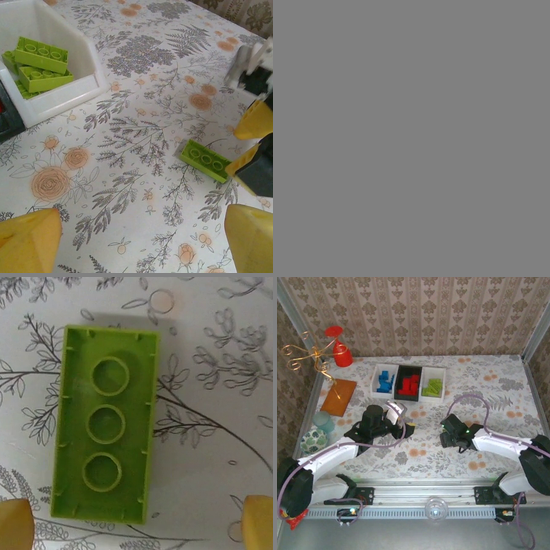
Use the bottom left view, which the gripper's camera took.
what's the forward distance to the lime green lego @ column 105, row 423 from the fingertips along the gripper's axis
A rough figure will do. 26 mm.
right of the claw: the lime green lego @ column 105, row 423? No.
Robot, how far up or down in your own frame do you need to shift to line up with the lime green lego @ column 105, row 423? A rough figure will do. Up 14 mm.
